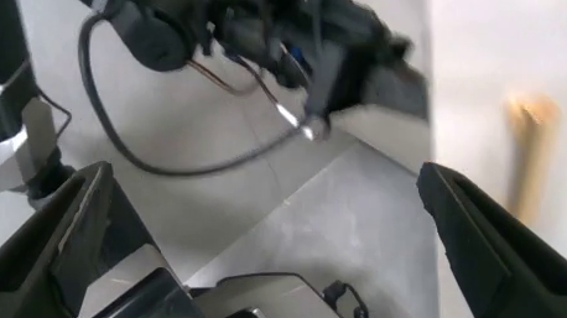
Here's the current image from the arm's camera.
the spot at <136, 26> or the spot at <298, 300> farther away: spot at <298, 300>
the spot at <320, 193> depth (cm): 107.9
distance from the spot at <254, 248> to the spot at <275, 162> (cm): 23.7
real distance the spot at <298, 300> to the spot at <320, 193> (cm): 42.3
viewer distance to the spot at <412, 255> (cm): 90.4
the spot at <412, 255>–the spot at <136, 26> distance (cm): 78.1
